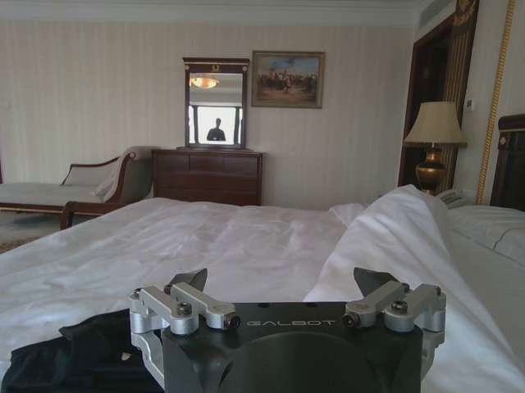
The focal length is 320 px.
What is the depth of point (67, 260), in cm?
91.3
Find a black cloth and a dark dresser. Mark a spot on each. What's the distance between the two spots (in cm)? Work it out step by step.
Black cloth: pixel (83, 362), depth ≈ 47.2 cm
Dark dresser: pixel (221, 176), depth ≈ 334.6 cm
Offset in the image plane ≈ 51.9 cm
Depth offset = 334.6 − 47.2 = 287.4 cm
Total distance = √(offset in the image plane² + depth offset²) = √(51.9² + 287.4²) = 292.0 cm
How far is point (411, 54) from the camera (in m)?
3.49
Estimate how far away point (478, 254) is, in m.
1.29
